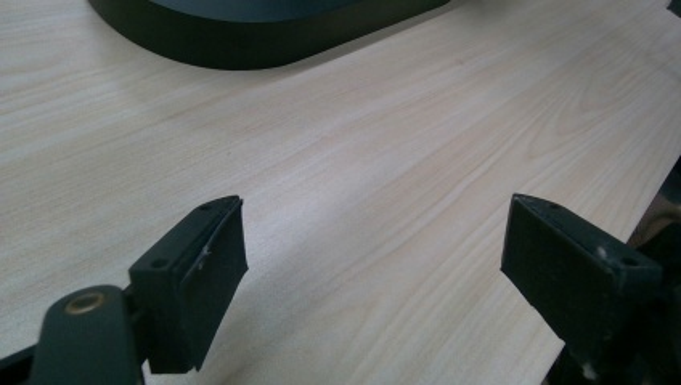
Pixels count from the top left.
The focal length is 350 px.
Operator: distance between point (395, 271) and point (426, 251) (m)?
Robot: 0.020 metres.
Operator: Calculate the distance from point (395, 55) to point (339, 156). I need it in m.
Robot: 0.095 metres.
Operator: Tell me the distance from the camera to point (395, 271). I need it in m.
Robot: 0.154 metres.
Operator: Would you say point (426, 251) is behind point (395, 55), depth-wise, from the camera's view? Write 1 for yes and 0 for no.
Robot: 0
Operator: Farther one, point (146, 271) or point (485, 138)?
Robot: Point (485, 138).
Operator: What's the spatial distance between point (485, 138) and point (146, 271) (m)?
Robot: 0.200 metres.
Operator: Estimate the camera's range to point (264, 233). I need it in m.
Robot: 0.146 metres.
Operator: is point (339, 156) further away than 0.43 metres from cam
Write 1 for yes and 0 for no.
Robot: 0
